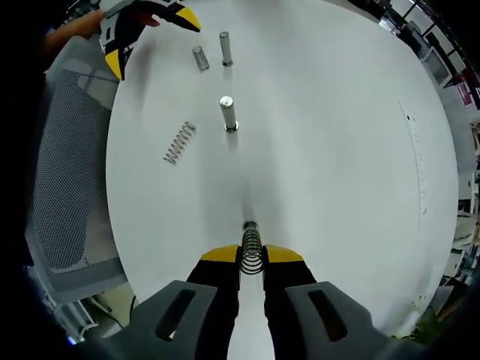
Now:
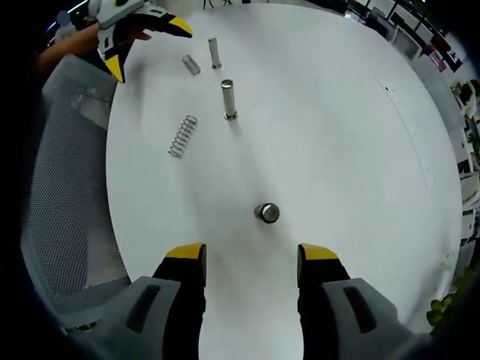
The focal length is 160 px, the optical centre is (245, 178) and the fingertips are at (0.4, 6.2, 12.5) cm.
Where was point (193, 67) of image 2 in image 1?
[202, 62]
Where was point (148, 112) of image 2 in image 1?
[150, 104]
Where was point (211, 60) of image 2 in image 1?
[222, 56]
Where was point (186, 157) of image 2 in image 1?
[180, 163]
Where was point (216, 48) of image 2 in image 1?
[228, 45]
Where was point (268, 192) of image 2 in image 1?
[258, 205]
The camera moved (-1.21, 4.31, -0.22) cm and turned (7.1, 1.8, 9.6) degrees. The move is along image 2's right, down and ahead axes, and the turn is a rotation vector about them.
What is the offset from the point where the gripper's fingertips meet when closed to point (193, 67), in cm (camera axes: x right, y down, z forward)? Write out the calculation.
Match in image 1: (202, 62)
Lens distortion: too large to triangulate
Depth by eye ≈ 19.9 cm
Right of the camera ≈ -8.3 cm
Down from the camera ≈ -17.6 cm
Offset = (right, down, depth) - fingertips = (-8.3, -17.6, 19.9) - (0.4, 6.2, 12.5) = (-8.7, -23.8, 7.4) cm
Between the fingers? no
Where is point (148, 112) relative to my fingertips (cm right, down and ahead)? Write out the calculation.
Match in image 1: (150, 104)
Lens distortion: too large to triangulate
Depth by eye ≈ 18.9 cm
Right of the camera ≈ -14.5 cm
Down from the camera ≈ -9.7 cm
Offset = (right, down, depth) - fingertips = (-14.5, -9.7, 18.9) - (0.4, 6.2, 12.5) = (-14.9, -15.9, 6.4) cm
Between the fingers? no
